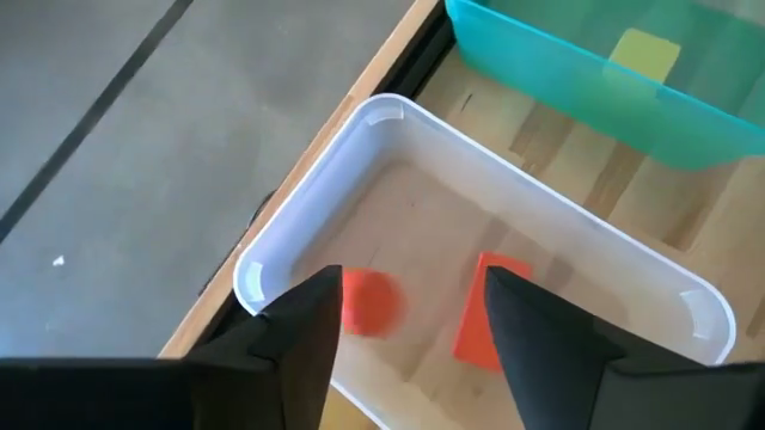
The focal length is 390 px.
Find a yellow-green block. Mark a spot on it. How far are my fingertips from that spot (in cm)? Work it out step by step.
Where the fingertips would meet: at (421, 286), depth ≈ 11.0 cm
Yellow-green block: at (647, 54), depth ≈ 20.7 cm
Ahead = object depth − fingertip depth = 20.7 − 11.0 = 9.7 cm
Right of the fingertips ≈ 13.1 cm
Down from the fingertips ≈ -10.8 cm
Distance = √(ahead² + right² + down²) = √(9.7² + 13.1² + (-10.8)²) = 19.6 cm
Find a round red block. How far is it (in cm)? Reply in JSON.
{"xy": [372, 298], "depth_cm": 23.3}
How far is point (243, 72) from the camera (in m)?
0.99
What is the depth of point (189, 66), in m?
1.02
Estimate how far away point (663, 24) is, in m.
0.24
